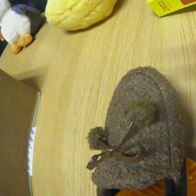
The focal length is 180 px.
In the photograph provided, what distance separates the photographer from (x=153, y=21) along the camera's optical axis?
295mm

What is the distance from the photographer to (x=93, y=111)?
281mm

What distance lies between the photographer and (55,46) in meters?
0.440

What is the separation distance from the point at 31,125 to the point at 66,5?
27.3cm

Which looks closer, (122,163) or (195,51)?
(122,163)

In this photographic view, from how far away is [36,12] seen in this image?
52.2 cm

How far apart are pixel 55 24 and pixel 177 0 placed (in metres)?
0.263

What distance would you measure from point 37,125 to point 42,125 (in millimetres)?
16

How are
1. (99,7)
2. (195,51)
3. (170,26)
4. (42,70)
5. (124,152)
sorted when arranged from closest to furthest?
(124,152) < (195,51) < (170,26) < (99,7) < (42,70)

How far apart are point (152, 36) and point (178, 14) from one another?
0.224ft

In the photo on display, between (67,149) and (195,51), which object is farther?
(67,149)

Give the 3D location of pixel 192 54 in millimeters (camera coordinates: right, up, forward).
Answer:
(127, 71, 223)

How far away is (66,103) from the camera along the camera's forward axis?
0.325m

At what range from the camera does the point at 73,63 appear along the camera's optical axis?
36.4 centimetres

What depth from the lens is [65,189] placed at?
0.265 meters

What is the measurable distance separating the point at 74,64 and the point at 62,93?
0.226ft

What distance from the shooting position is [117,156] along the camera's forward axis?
0.411 feet

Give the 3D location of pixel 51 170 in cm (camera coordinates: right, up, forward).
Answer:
(-9.4, -14.0, 29.5)

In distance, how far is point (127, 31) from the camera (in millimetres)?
318

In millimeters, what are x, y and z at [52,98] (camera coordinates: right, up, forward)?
(-92, -3, 356)

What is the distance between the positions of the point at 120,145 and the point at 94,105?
159 millimetres

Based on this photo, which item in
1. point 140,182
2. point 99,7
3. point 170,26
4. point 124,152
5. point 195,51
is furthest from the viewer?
point 99,7

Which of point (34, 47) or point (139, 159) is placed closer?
point (139, 159)
